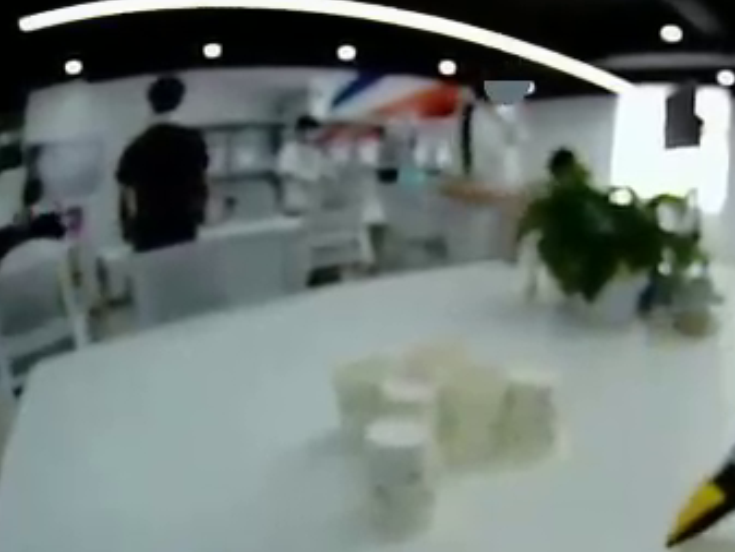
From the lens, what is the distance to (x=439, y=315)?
0.928 meters

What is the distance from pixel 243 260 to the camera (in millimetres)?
1156

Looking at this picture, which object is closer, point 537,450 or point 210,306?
point 537,450

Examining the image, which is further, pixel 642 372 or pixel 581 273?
pixel 581 273

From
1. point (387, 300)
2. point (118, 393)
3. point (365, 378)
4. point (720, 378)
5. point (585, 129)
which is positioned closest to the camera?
point (365, 378)

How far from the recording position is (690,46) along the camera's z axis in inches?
144.99

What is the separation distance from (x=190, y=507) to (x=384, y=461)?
21.1 centimetres

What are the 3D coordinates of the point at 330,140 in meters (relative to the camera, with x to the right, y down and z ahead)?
(-0.483, -1.586, 5.301)

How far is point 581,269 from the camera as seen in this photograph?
2.676 feet

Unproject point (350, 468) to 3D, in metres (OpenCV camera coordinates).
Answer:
(-0.023, 0.191, 0.441)

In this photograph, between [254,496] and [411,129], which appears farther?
[411,129]

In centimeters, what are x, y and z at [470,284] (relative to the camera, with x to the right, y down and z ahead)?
(26.4, 2.1, 118.1)

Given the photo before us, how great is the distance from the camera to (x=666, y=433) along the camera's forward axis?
1.430 feet

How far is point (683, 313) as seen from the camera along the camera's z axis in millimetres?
770

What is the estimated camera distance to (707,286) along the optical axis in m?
0.745

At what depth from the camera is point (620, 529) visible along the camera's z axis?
11.90 inches

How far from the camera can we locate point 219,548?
0.332 m

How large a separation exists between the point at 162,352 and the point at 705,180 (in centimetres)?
597.0

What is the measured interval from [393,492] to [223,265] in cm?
89.9

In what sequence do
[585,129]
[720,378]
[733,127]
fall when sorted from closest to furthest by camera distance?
[720,378], [733,127], [585,129]

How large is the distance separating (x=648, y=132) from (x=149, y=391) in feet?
20.983

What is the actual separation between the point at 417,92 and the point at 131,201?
14.984 feet

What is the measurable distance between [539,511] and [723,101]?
611.0 cm
